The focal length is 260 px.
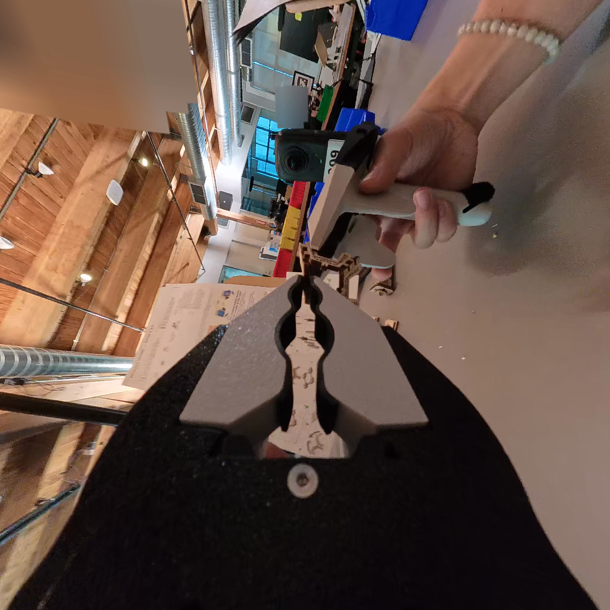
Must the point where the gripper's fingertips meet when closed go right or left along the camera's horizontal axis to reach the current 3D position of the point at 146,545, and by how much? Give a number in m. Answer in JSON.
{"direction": "left", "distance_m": 0.026}

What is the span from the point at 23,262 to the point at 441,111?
4.02 meters

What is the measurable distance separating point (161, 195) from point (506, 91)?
216.51 inches

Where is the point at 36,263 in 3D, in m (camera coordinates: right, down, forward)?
(-2.975, -0.459, 2.834)

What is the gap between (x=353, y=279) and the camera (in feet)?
1.62

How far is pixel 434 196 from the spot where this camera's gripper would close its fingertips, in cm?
12.2

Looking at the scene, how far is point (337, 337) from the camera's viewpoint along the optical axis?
91mm

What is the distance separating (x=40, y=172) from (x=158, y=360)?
3.27 metres

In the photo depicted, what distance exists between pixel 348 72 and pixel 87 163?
3.35m

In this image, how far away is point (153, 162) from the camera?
455.2cm

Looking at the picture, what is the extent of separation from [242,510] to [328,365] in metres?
0.04

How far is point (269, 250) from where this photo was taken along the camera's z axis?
7.953 ft

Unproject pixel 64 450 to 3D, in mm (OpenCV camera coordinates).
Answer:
(-3790, 2292, 4036)

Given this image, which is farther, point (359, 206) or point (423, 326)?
point (423, 326)

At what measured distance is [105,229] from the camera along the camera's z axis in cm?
385.3

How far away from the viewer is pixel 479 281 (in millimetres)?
223

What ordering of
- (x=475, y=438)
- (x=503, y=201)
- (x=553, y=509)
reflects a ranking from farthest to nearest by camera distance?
(x=503, y=201) → (x=553, y=509) → (x=475, y=438)

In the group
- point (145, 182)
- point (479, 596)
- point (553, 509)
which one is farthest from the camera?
point (145, 182)

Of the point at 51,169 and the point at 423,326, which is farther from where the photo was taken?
the point at 51,169

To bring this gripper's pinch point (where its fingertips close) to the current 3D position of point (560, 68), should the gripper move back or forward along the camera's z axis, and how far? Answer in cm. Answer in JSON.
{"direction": "forward", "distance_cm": 4.4}

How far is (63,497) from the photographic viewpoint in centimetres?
361.5

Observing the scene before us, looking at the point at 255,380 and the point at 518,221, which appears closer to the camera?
the point at 255,380

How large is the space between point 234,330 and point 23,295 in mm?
3980

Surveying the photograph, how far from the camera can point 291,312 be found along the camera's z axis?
0.340 ft

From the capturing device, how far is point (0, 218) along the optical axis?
2.33m

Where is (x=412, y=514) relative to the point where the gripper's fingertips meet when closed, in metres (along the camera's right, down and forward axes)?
(0.019, 0.052, -0.107)

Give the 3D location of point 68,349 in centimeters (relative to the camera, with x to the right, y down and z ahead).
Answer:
(-335.6, 63.2, 362.6)
